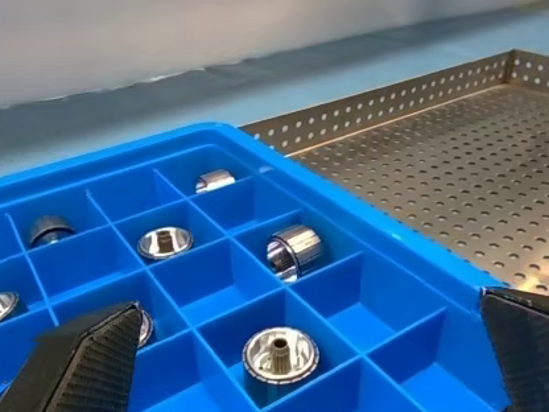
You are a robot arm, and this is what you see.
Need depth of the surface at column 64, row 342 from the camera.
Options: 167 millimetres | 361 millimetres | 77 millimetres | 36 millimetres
77 millimetres
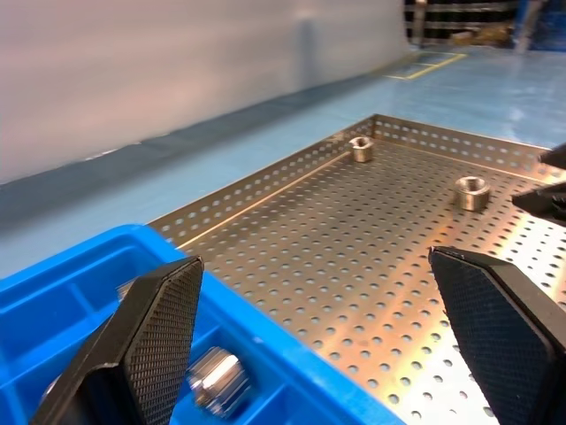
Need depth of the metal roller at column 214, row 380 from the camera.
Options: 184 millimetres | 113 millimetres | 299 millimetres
184 millimetres
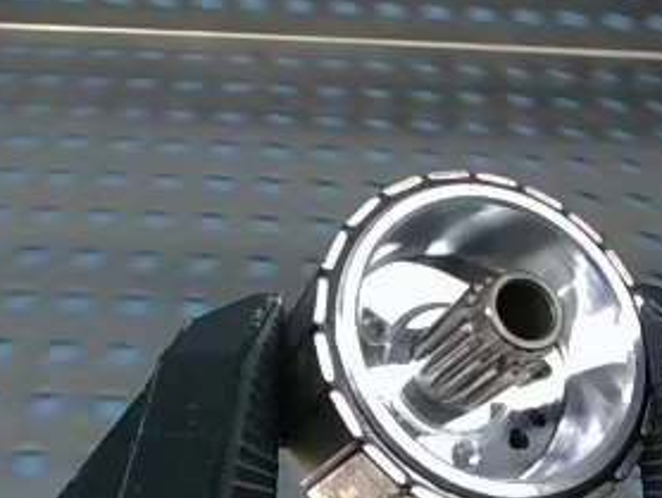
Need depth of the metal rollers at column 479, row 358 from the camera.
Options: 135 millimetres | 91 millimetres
91 millimetres
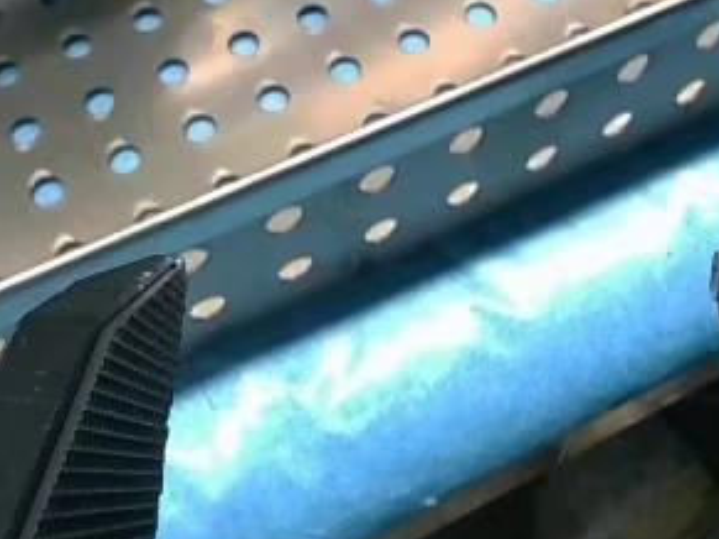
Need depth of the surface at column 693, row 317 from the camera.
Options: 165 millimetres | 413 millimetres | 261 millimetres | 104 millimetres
165 millimetres
